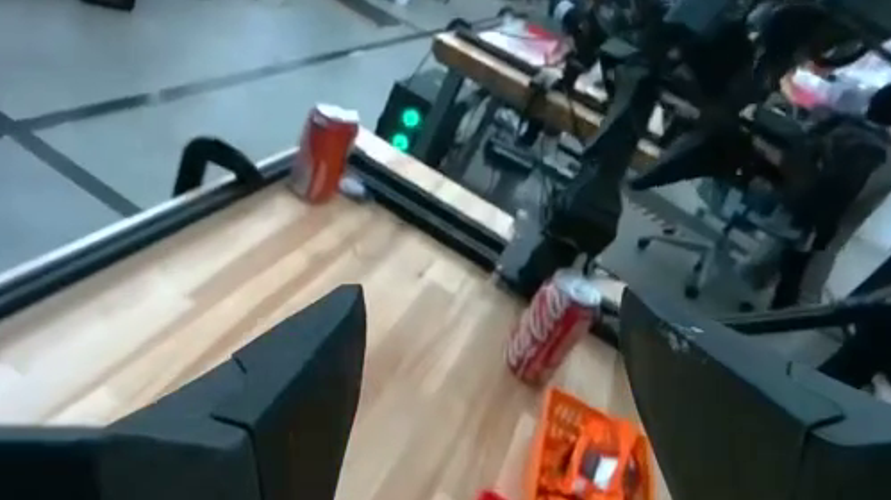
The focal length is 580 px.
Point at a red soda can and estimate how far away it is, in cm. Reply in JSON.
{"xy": [333, 122], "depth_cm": 71.0}
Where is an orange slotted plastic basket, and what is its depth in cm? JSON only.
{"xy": [568, 413], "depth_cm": 57.0}
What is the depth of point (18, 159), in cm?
184.6
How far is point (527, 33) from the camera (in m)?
2.156
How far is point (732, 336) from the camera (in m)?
0.083
